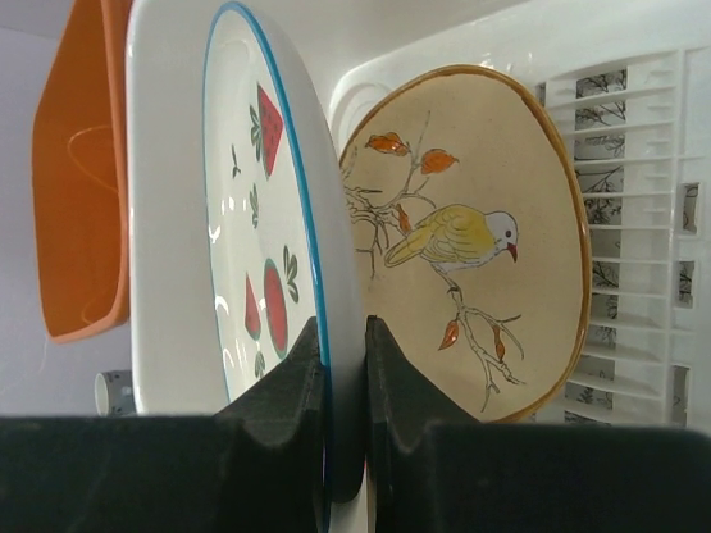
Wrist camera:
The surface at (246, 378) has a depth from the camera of 255 mm.
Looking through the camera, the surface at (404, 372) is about 100 mm away.
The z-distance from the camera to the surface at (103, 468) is 32 mm.
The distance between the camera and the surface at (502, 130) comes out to 245 mm.
